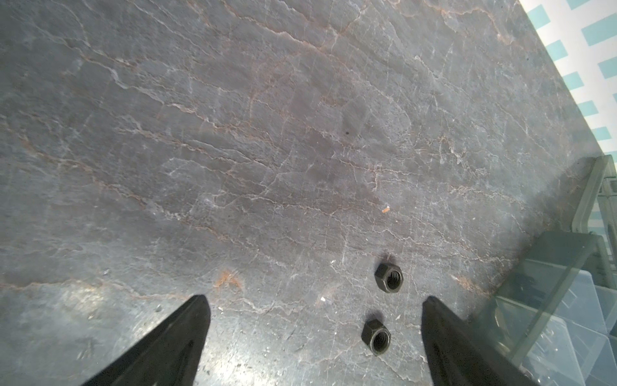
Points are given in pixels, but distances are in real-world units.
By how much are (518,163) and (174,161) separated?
0.374 m

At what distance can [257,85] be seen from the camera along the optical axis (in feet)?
0.516

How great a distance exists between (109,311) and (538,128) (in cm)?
47.7

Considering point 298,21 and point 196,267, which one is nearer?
point 196,267

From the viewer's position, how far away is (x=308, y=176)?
0.170m

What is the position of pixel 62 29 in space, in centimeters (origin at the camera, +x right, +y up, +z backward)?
(-13.8, 8.2, -11.9)

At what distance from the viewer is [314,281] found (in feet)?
0.552

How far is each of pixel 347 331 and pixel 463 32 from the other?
0.315 meters

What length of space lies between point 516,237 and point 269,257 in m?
0.305

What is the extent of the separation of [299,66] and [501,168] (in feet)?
0.865

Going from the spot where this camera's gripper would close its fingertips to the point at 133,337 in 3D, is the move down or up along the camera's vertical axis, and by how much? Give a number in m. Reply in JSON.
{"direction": "down", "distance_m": 0.032}

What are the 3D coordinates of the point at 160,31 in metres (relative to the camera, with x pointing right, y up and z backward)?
(-0.096, 0.093, -0.136)

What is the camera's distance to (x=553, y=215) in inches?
11.80

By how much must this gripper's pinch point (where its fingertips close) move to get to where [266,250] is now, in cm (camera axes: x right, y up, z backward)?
(-3.2, 0.8, -6.1)

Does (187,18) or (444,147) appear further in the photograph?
(444,147)

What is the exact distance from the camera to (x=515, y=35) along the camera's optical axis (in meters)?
0.280

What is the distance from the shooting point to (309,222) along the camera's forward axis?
0.168m

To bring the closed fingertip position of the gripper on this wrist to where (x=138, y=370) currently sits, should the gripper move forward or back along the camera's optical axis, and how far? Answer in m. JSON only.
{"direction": "back", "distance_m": 0.036}

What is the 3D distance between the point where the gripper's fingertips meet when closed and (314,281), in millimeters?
75

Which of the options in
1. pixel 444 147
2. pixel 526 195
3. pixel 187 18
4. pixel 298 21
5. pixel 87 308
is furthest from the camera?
pixel 526 195

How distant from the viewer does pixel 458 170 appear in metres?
0.232

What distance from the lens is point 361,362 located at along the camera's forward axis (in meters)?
0.181

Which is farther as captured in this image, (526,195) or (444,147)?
(526,195)

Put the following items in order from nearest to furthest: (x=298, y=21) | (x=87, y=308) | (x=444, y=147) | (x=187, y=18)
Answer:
(x=87, y=308)
(x=187, y=18)
(x=298, y=21)
(x=444, y=147)

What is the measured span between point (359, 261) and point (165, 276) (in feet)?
0.462

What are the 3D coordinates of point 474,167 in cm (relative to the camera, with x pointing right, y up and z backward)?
(18.2, 2.1, -24.1)

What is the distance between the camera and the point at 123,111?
0.421ft
